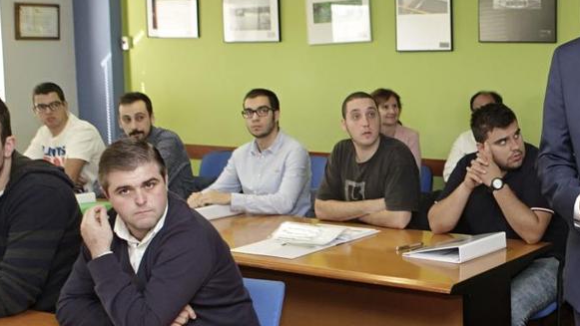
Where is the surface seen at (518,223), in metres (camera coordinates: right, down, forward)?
(0.96, 0.26, 4.09)

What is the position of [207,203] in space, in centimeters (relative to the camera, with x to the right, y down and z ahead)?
(-44, 22, 521)

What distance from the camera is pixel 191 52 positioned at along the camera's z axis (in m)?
8.08

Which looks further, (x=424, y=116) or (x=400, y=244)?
(x=424, y=116)

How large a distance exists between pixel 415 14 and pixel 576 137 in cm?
421

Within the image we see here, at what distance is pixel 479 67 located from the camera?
6.42m

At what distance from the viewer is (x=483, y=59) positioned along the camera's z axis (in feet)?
21.0

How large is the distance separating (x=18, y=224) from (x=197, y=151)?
4839 millimetres

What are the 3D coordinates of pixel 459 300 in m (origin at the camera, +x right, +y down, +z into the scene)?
(0.67, 0.54, 3.82)

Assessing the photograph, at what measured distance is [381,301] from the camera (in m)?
4.08

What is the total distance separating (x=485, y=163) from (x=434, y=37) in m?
2.50

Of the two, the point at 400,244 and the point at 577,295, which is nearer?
the point at 577,295

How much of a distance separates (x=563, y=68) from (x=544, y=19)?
361 cm

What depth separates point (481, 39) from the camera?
638 centimetres

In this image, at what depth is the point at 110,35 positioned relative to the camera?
826cm

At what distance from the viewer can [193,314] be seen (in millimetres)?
2887

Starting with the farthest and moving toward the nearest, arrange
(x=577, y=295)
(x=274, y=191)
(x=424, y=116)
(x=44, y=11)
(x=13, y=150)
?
(x=44, y=11), (x=424, y=116), (x=274, y=191), (x=13, y=150), (x=577, y=295)

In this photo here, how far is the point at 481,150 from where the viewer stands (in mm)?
4303

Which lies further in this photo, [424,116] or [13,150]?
[424,116]

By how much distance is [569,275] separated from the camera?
104 inches

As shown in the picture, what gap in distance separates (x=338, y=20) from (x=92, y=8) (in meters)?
2.32

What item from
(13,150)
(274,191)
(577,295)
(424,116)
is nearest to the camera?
(577,295)

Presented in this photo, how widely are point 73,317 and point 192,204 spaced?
7.47ft
